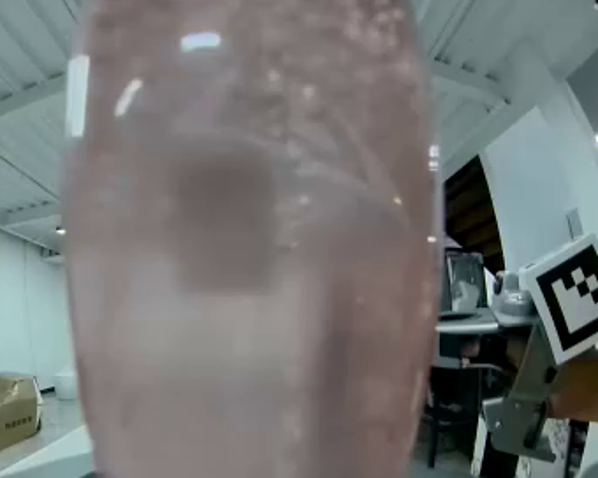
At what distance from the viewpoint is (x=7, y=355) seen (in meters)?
2.03

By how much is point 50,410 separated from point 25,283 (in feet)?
6.90

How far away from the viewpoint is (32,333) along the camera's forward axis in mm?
2624

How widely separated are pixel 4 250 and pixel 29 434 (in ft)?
9.16

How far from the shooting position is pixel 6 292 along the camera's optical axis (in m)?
2.29

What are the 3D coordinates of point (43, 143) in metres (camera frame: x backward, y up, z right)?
(-1.743, 1.063, -2.164)

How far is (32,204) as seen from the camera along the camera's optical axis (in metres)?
2.45

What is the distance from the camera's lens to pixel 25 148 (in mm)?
1683

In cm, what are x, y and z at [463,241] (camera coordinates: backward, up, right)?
(-414.0, 6.8, 255.5)

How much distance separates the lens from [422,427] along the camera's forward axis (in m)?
2.53

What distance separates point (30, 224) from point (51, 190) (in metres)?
1.04

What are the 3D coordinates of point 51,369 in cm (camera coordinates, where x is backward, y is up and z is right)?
(-281.1, -200.7, -411.6)

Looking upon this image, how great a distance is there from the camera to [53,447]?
0.61m

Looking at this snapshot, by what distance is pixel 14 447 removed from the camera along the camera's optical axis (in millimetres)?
943

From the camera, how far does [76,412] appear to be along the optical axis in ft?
6.84
